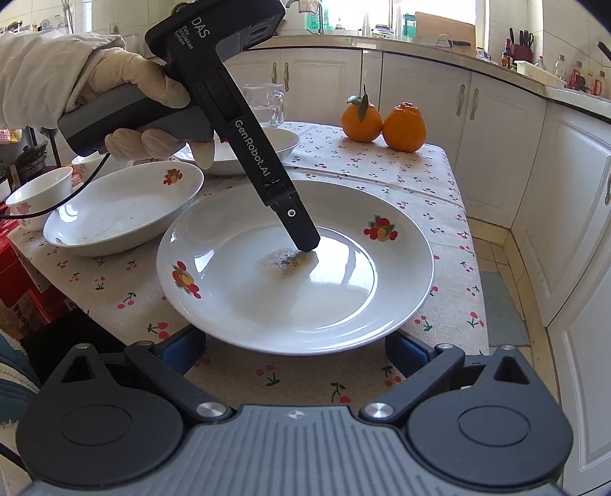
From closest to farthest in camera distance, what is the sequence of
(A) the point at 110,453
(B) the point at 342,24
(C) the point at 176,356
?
1. (A) the point at 110,453
2. (C) the point at 176,356
3. (B) the point at 342,24

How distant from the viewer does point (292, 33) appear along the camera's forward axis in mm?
1345

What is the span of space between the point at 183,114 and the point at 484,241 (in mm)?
1457

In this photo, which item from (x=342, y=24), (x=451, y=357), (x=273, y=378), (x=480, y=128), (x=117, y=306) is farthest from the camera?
(x=342, y=24)

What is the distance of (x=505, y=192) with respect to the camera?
103.3cm

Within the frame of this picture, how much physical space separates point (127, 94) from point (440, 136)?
1237mm

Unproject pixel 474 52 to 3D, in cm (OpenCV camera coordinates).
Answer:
(96.3, -112.8, 97.7)

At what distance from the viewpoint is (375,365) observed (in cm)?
14.5

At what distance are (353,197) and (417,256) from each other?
8.4 centimetres

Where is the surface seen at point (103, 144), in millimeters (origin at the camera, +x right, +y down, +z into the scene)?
(-141, -86, 161)

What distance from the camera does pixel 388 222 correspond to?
8.40 inches

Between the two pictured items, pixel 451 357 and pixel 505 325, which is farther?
pixel 505 325

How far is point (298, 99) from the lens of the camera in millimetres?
1174

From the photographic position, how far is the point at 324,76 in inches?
41.91

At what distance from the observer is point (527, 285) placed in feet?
2.817

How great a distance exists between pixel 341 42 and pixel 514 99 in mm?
772

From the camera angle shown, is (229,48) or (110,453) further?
(229,48)

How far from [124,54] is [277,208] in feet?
0.529

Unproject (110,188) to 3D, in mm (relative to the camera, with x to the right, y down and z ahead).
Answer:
(-231, -91, 291)

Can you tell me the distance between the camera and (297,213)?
17.1 cm

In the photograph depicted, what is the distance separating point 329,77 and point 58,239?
1.229m

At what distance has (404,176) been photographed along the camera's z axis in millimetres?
371

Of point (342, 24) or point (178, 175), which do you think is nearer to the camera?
point (178, 175)
